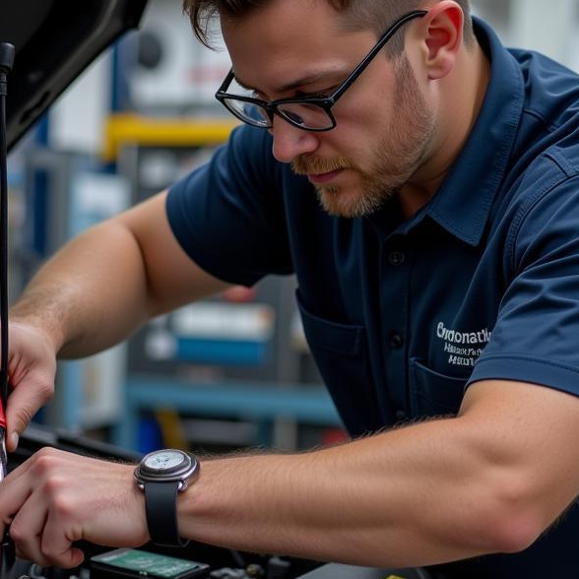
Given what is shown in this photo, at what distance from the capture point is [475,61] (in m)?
1.49

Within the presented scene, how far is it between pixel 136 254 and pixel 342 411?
43 centimetres

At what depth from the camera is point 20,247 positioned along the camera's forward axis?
5.84 m

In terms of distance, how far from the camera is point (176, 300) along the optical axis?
1893mm

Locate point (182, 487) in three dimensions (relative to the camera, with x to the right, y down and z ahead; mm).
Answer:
(-105, 196, 1119)

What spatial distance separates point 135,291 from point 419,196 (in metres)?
0.54

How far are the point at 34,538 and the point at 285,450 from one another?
0.90 ft

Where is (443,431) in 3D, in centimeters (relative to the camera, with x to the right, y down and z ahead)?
(14, 13, 106)

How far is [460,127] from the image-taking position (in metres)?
1.45

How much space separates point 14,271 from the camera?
578cm

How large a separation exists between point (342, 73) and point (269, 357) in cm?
494

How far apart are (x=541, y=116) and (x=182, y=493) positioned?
0.67m

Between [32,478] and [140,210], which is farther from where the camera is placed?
[140,210]

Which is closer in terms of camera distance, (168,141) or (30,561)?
(30,561)

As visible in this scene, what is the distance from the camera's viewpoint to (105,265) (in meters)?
1.78

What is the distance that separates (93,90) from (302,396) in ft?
20.0

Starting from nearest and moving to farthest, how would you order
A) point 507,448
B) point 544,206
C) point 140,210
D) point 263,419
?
point 507,448
point 544,206
point 140,210
point 263,419

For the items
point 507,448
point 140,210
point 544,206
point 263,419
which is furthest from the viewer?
point 263,419

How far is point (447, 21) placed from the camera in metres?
1.36

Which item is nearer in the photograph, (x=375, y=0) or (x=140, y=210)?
(x=375, y=0)

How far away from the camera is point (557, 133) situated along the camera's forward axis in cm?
138

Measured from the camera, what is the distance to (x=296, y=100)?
130 centimetres

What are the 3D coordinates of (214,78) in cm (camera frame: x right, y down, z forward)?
(-72, -203, 1099)
